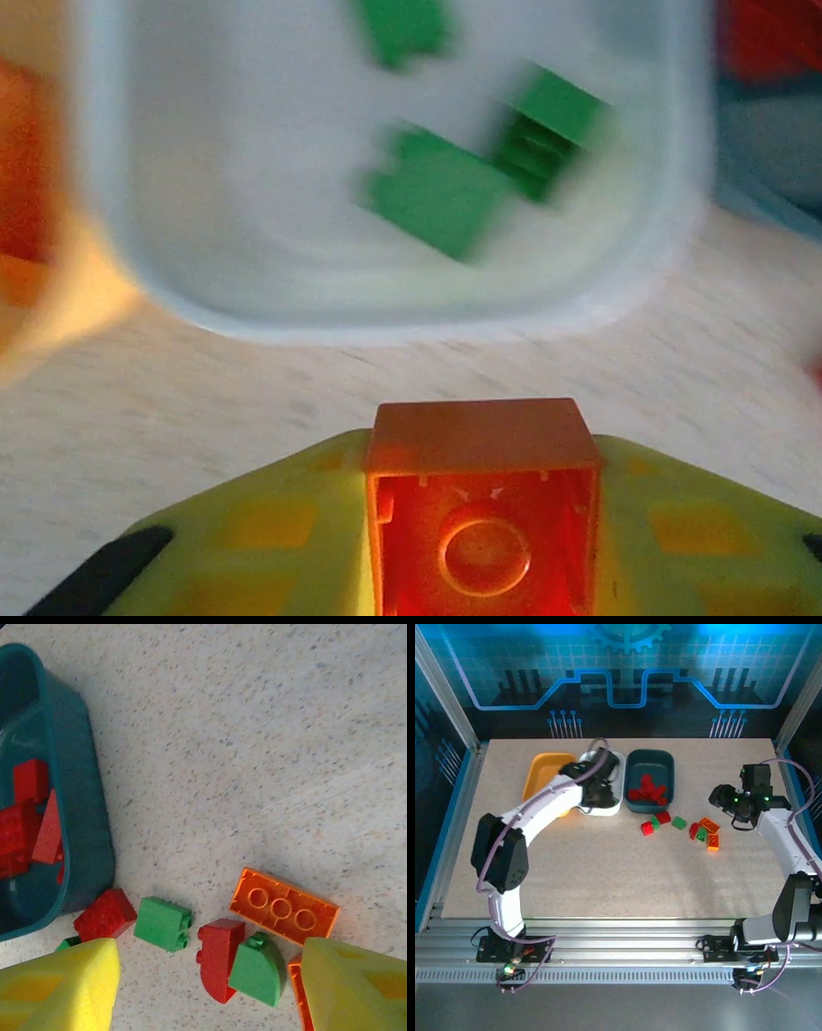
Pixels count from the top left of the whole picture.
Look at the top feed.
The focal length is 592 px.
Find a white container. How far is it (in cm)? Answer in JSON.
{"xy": [659, 253], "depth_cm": 15.3}
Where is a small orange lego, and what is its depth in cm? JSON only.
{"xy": [482, 533], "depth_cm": 7.6}
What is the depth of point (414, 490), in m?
0.075
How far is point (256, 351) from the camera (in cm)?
22.0
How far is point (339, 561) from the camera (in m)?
0.057
